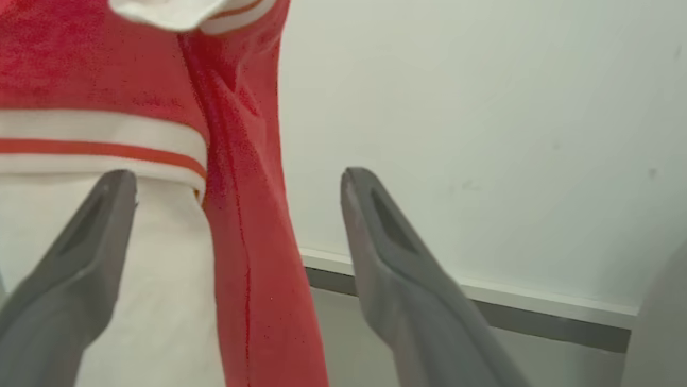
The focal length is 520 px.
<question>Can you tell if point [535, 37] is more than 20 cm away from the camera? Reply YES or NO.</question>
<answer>YES</answer>
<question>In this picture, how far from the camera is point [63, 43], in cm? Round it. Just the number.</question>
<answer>13</answer>
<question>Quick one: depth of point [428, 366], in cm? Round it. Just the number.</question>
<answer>7</answer>
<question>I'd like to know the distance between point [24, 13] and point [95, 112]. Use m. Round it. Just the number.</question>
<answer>0.03</answer>
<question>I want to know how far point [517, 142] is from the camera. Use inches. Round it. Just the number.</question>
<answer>24</answer>
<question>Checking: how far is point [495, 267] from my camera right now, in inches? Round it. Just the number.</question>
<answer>27</answer>
